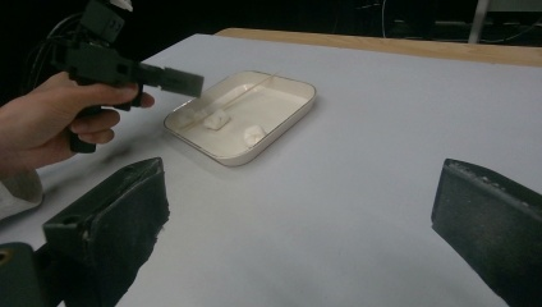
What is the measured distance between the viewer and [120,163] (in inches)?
12.91

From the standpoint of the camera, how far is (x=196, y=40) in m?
0.648

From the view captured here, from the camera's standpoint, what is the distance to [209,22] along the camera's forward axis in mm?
1206

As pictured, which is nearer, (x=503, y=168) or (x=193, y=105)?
(x=503, y=168)

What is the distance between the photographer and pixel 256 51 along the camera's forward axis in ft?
1.671

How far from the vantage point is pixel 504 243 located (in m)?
0.066

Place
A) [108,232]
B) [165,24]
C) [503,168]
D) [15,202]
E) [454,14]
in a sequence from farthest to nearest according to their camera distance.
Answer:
[454,14] > [165,24] > [15,202] > [503,168] > [108,232]

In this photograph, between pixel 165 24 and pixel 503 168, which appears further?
pixel 165 24

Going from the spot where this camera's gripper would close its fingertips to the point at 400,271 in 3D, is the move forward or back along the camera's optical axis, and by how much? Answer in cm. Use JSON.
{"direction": "forward", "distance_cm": 6.2}

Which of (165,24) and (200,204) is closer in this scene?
(200,204)

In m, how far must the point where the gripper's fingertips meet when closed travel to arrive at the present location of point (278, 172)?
0.150

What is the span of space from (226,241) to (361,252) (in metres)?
0.100

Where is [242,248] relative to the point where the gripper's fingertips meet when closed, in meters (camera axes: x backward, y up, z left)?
(-0.097, -0.065, 0.030)

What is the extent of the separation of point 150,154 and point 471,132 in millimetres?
335

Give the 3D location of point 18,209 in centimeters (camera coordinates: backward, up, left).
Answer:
(-27.2, -5.5, 24.8)

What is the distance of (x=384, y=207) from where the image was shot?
8.28 inches

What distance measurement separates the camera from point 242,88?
1.322ft

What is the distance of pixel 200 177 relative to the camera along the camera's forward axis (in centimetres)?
28.0

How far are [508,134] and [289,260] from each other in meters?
0.217

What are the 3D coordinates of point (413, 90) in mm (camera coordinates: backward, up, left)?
(-317, 72, -164)

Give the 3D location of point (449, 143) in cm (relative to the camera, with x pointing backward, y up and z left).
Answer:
(-24.4, 0.8, -15.8)

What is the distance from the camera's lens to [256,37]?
624 millimetres

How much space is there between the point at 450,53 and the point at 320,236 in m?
0.350

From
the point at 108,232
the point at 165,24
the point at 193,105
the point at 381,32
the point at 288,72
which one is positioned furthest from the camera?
the point at 381,32

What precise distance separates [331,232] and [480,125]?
0.579 feet

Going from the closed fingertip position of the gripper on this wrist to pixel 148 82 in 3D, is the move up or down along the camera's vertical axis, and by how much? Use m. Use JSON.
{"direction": "up", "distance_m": 0.079}

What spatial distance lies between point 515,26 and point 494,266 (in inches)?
78.10
